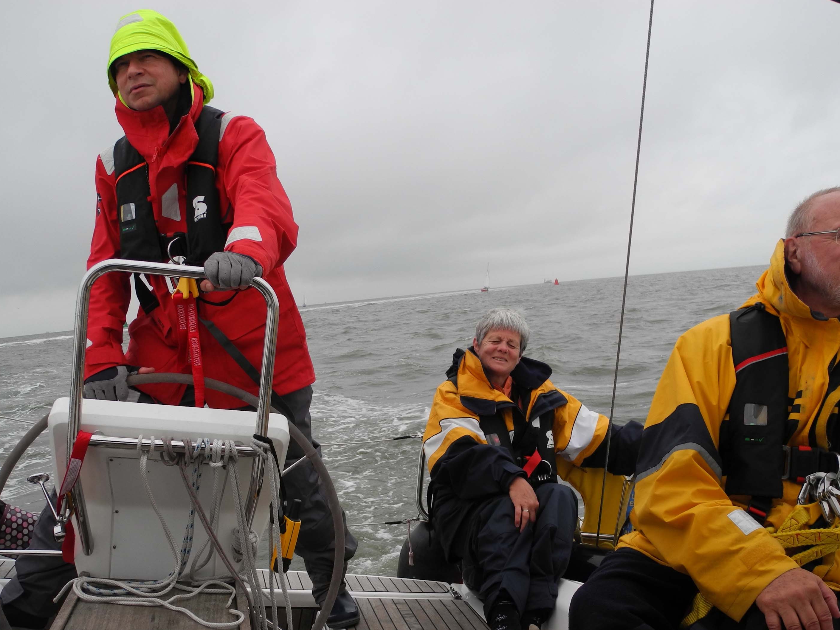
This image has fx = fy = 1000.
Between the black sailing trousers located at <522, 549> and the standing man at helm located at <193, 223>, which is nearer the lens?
It looks like the standing man at helm is nearer.
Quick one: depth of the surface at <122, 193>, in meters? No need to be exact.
Around 2.6 m.
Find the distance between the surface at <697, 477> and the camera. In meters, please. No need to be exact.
That's 2.0 m.
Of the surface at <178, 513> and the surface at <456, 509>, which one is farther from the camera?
Farther: the surface at <456, 509>
